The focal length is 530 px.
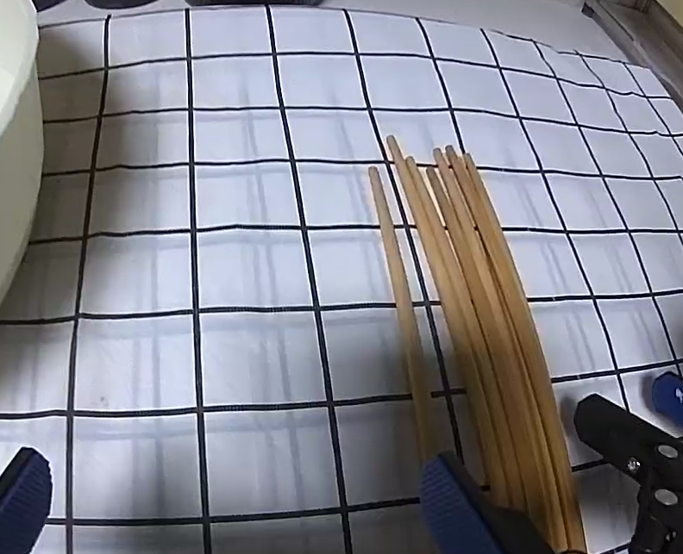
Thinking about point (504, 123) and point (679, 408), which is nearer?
point (679, 408)

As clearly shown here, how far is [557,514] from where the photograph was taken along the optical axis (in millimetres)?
180

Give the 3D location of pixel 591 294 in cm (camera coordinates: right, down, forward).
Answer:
(12.6, 0.7, 24.4)

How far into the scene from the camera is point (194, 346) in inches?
7.40

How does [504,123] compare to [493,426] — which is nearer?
[493,426]

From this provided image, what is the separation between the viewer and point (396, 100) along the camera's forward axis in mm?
282

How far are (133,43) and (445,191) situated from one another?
0.19 metres

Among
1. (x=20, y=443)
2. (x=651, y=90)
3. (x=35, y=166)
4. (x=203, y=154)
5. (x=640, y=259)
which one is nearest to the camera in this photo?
(x=20, y=443)

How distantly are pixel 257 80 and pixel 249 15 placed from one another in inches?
1.86

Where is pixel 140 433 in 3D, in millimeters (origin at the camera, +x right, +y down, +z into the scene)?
(-68, 54, 167)

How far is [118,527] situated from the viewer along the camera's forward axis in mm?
148

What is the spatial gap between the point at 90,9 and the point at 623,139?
368 millimetres

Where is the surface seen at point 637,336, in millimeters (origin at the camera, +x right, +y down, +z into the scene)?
(153, 27, 238)

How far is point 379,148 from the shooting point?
262mm

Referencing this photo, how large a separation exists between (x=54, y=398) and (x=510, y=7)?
447mm

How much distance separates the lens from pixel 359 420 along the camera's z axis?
0.19 metres

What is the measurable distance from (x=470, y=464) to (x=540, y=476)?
31mm

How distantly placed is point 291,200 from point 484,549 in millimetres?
177

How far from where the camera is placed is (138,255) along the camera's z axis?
0.20 meters

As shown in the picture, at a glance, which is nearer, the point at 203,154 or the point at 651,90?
the point at 203,154

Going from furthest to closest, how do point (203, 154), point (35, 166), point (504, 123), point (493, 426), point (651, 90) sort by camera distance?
point (651, 90), point (504, 123), point (203, 154), point (493, 426), point (35, 166)

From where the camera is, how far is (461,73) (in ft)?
0.97

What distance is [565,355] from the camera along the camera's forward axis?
0.728ft
